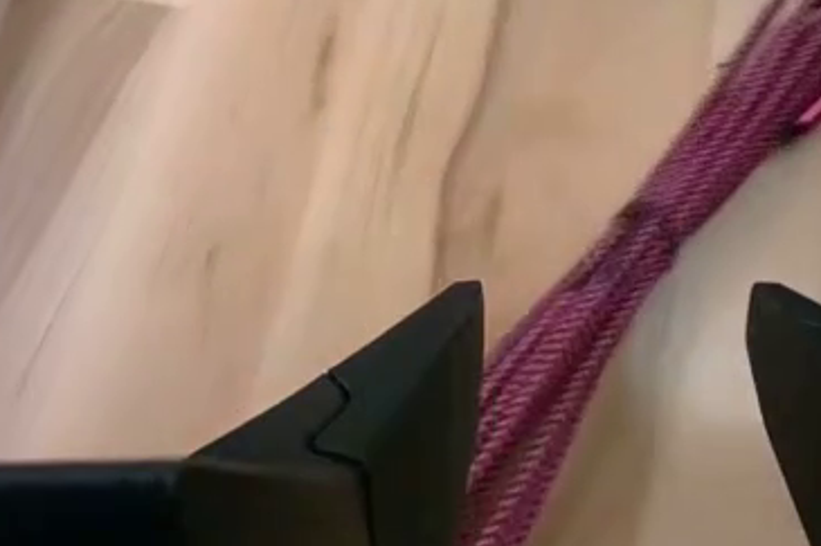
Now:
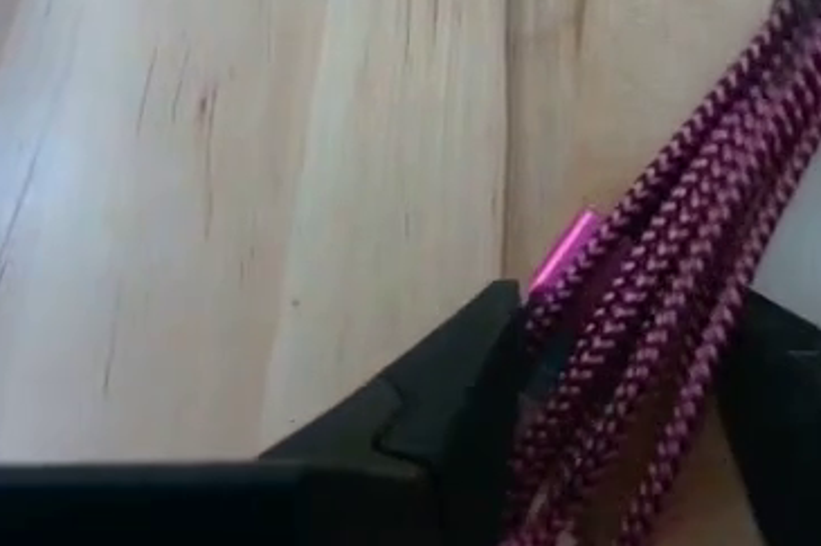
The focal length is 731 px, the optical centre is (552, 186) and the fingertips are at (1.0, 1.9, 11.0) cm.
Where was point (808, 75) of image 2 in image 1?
[623, 276]
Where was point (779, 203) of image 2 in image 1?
[591, 365]
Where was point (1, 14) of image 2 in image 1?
[61, 176]
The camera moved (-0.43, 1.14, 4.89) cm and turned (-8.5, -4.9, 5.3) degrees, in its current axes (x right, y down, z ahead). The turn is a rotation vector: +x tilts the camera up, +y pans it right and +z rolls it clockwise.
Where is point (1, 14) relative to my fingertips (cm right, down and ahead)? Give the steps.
In image 1: (61, 176)
Lens distortion: small
Without the rotation = (61, 176) rotated by (8.5, 4.9, -5.3) degrees = (140, 111)
Shift in x = 140 - 1 = 139 px
Pixels from centre = 140 - 552 = -412 px
Depth = (focal length * move right - pixels from centre * move ahead) / shift = (731 * (-0.43) - (-412) * 4.89) / 139 = (-314.33 - (-2014.68)) / 139 = 1700.35 / 139 = 12.2 cm
Right of the camera = (x - centre x) * depth / focal length = (1 - 552) * 12.2 / 731 = -9.2 cm
Down from the camera = (y - centre y) * depth / focal length = (14 - 186) * 12.2 / 731 = -2.9 cm
Offset = (right, down, depth) - fingertips = (-9.2, -2.9, 12.2) - (1.0, 1.9, 11.0) = (-10.2, -4.8, 1.2) cm
Is that point where the fingertips would close? no
